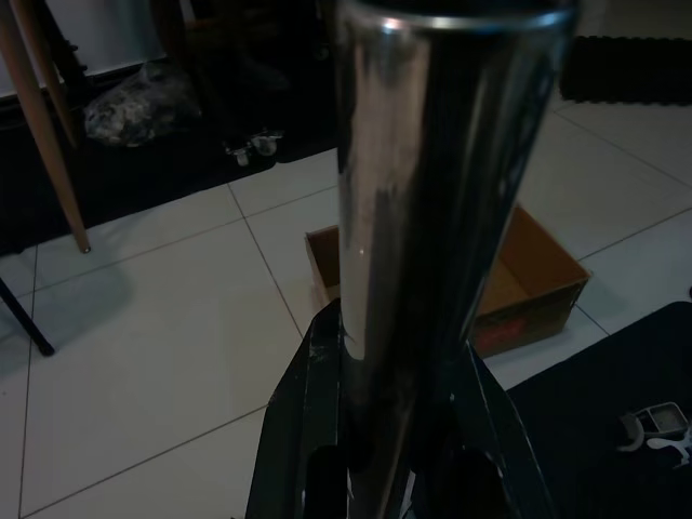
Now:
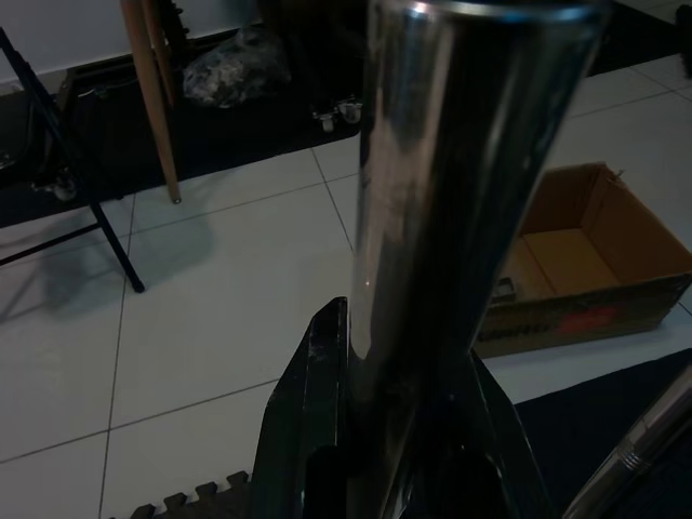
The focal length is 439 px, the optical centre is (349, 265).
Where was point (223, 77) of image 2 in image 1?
[128, 115]
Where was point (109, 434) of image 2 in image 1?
out of view
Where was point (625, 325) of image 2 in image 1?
[535, 333]
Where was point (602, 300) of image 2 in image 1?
[512, 313]
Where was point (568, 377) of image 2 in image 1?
hidden
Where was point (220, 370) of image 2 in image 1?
[146, 429]
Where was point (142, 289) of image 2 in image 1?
[51, 351]
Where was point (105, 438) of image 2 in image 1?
out of view
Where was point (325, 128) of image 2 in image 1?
[240, 162]
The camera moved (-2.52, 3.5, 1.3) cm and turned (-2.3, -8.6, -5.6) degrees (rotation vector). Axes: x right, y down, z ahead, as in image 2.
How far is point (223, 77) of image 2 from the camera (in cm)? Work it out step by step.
Match in image 1: (128, 115)
Lens distortion: small
Without the rotation = (128, 115) rotated by (2.3, 8.6, 5.6) degrees = (218, 88)
Disparity in y = 88 − 77 = 11 px
Pixels from centre = 88 − 265 = -177 px
Depth = (focal length × move down − pixels from centre × move ahead) ÷ disparity = (439 × 3.5 − (-177) × 1.3) ÷ 11 = (1536.5 − (-230.1)) ÷ 11 = 1766.6 ÷ 11 = 160.6 cm
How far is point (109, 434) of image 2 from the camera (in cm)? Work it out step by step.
Match in image 1: out of view, so can't triangulate
Estimated depth ≈ 85.6 cm
